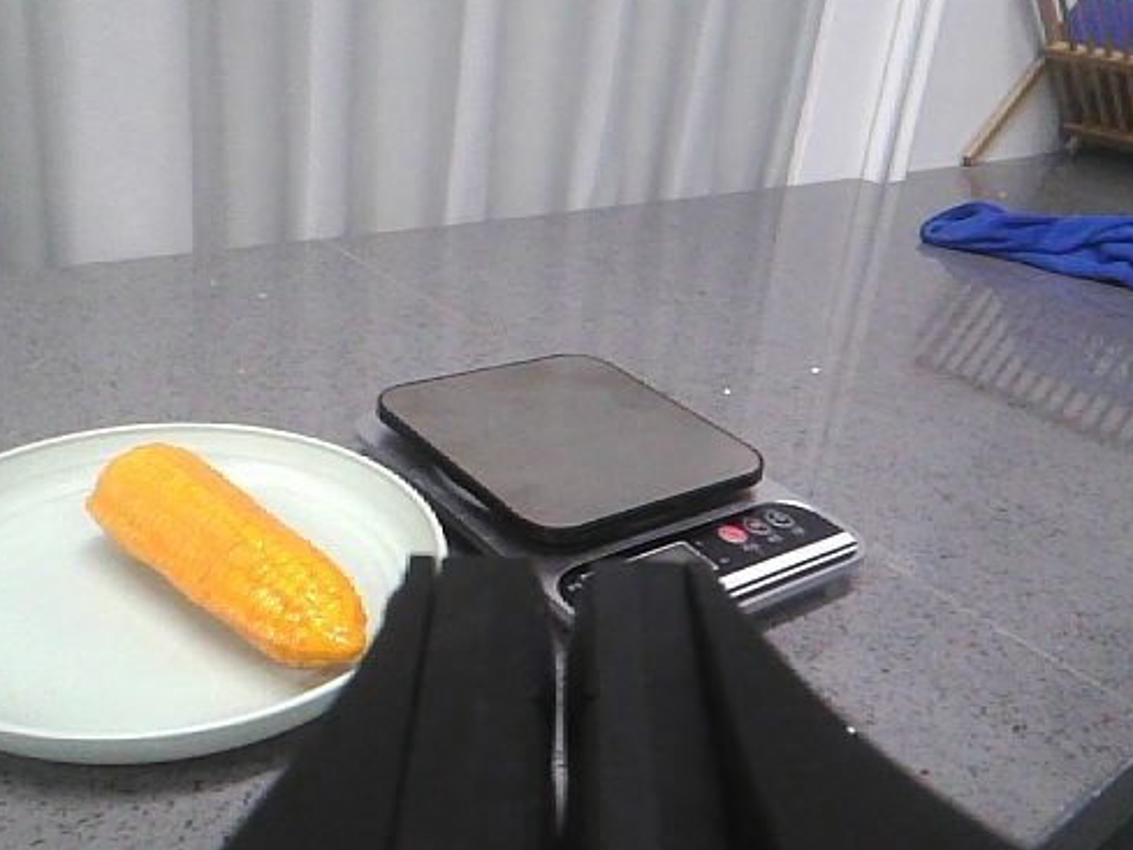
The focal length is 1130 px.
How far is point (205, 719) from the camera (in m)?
0.358
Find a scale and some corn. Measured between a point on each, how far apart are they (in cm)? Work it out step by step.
Scale: at (554, 462), depth: about 47.8 cm
Corn: at (163, 503), depth: about 40.5 cm
Offset in the image plane: about 13.9 cm
Depth offset = 47.8 - 40.5 = 7.3 cm
Distance = sqrt(offset in the image plane^2 + depth offset^2) = sqrt(13.9^2 + 7.3^2) = 15.7 cm
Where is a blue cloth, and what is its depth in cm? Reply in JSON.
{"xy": [1131, 253], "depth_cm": 93.9}
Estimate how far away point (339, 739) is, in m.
0.083
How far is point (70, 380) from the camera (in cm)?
58.3
